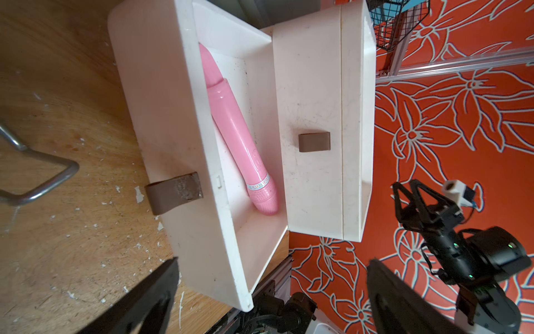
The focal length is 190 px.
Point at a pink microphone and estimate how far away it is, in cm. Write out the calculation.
Position in the image: (240, 138)
Edges: (221, 136), (246, 124)
Size in the image = sqrt((246 - 221)^2 + (136 - 124)^2) = 28 px
Real size ≈ 3.4 cm
Depth = focal length * real size / size in the image = 190 * 3.4 / 28 = 23.1 cm
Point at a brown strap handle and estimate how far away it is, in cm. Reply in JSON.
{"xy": [176, 192], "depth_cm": 13.6}
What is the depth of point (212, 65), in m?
0.191
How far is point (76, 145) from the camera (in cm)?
17.7
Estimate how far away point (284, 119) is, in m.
0.241
